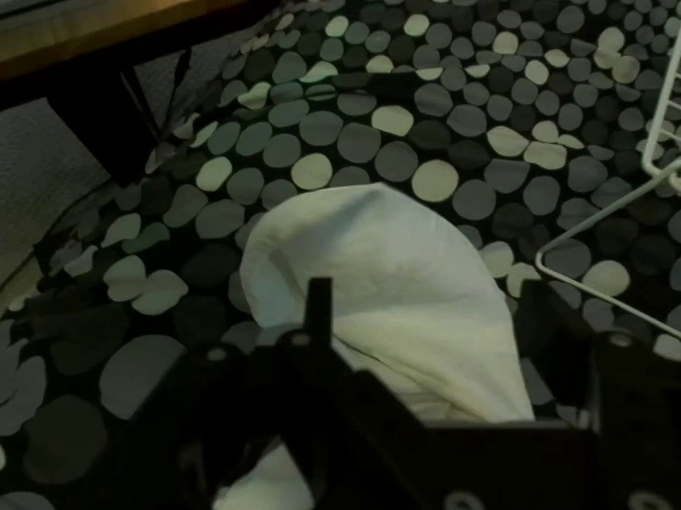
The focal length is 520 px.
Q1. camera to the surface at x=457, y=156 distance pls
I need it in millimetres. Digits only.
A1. 541

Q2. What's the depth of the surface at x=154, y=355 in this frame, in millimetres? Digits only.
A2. 478

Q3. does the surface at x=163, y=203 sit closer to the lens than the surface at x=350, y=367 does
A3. no

